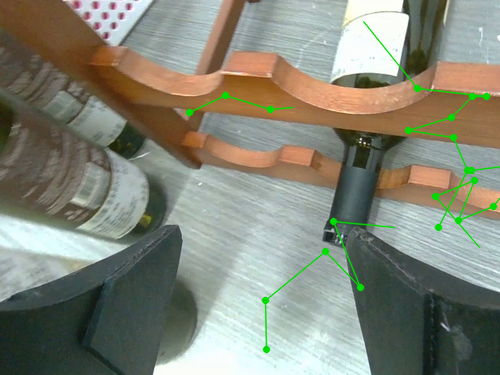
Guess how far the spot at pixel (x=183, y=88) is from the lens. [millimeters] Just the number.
203
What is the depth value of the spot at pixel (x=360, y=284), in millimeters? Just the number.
126
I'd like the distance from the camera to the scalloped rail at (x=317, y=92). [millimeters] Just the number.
168
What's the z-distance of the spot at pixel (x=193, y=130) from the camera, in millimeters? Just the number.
311
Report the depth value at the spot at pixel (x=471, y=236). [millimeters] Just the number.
241
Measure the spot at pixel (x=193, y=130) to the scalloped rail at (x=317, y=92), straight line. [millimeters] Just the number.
165
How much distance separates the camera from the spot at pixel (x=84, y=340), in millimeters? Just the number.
76
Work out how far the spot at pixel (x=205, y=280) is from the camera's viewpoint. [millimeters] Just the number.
300
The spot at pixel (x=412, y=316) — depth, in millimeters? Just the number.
81
